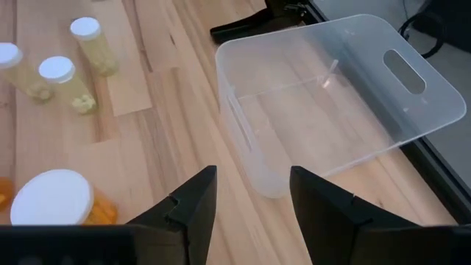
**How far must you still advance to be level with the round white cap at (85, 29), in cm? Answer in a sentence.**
For the fingertips to be even with the round white cap at (85, 29), the arm must advance 15.8 cm.

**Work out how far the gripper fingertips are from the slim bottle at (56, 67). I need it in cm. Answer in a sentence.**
Right now, the slim bottle at (56, 67) is 20.9 cm from the gripper tips.

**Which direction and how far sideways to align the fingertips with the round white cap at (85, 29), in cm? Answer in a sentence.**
Seen from the wrist camera, the round white cap at (85, 29) is offset from the fingertips by 15.8 cm to the left.

